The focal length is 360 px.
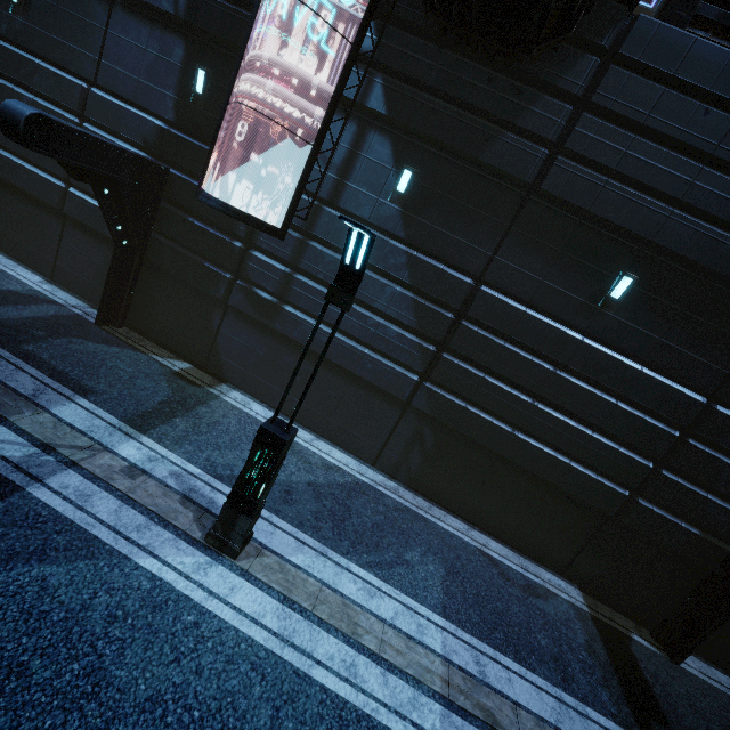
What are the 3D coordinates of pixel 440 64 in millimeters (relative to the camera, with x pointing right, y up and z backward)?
(1703, 6748, -8195)

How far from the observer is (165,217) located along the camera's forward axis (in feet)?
34.0

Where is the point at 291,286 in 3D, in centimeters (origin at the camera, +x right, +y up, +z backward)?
(-201, 214, -999)

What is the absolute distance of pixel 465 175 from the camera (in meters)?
8.72

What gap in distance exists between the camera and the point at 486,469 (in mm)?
10062

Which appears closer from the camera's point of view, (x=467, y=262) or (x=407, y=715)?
(x=407, y=715)

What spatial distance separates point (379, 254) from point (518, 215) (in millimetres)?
3485

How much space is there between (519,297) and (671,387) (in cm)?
401

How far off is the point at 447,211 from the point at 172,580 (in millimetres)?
9214

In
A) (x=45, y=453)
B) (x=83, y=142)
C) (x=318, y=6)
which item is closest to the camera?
(x=45, y=453)

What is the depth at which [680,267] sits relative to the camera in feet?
26.8

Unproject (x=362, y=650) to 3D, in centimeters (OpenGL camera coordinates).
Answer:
(-5, -454, -580)

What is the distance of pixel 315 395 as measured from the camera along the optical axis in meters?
10.7

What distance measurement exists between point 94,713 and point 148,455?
13.7 ft

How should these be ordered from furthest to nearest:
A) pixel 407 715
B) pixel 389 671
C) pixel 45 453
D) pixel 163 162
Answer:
pixel 163 162 → pixel 45 453 → pixel 389 671 → pixel 407 715

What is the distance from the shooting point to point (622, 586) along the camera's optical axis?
9906 mm

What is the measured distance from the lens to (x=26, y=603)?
14.5 feet

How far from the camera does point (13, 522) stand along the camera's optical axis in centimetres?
512

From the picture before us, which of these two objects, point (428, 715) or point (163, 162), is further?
point (163, 162)

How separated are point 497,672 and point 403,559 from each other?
8.07 feet

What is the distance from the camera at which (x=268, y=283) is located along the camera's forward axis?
10.1 m

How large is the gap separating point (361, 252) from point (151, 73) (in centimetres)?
1012

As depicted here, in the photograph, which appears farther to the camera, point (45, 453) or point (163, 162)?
point (163, 162)
